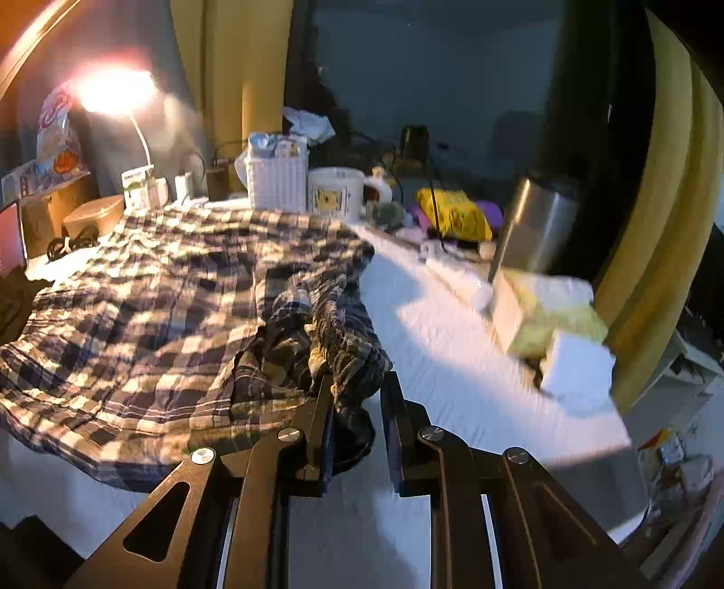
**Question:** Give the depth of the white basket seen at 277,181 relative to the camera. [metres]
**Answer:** The white basket seen at 277,181 sits about 0.393 m away.

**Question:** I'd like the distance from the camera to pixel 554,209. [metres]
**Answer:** Depth: 0.231 m.

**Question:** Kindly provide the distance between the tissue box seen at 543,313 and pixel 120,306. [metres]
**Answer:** Approximately 0.405 m.

